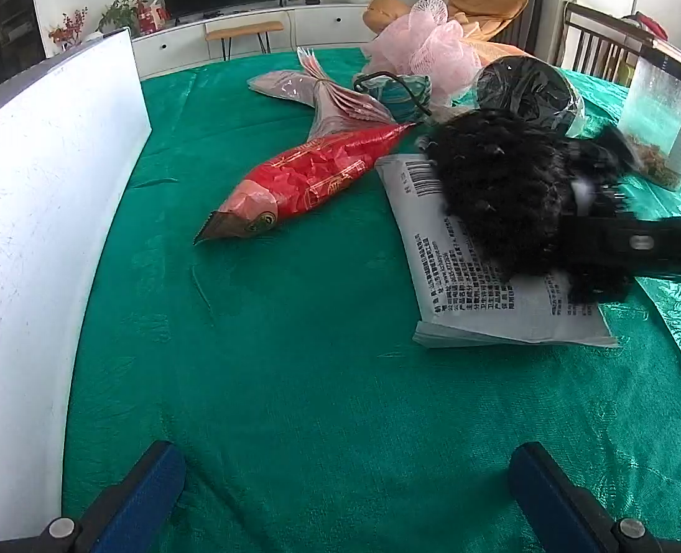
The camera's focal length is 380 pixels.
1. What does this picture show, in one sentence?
A gripper's view of a green-covered table with assorted household items grouped toward the far side.
2. The white printed packet near (489, 294) is how far from the green tablecloth near (309, 374) (centimeters)?
7.0 centimeters
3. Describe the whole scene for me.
A table covered in a shiny green cloth holds a red fish-shaped bag, a white printed packet, a pink mesh puff and a fluffy black item next to a dark gripper-like part. A white panel runs along the left side, and two blue-padded gripper fingers show at the bottom. Behind the table there's a white cabinet with plants and decorations on it.
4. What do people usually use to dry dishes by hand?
A tea towel
